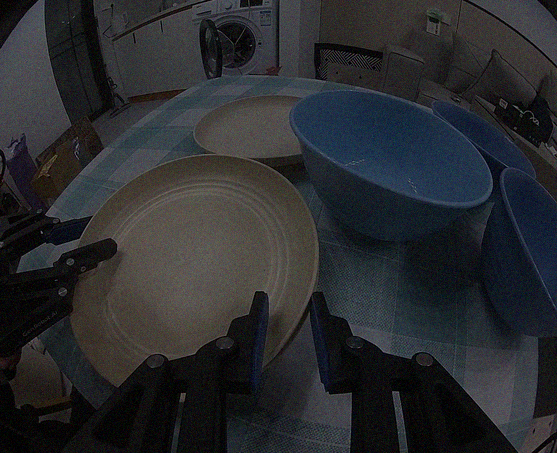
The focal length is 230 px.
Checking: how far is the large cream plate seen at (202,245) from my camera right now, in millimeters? 176 mm
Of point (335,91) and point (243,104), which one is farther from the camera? point (243,104)
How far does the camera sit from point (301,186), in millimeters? 233 mm
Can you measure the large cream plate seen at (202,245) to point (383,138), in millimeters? 207 mm
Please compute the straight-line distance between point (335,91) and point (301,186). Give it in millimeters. 104 mm
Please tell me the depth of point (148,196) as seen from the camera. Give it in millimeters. 200 mm
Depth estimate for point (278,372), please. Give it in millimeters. 126 mm
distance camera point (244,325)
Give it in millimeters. 89 mm
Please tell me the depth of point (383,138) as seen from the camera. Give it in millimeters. 215 mm
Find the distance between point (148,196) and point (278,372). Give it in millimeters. 191 mm
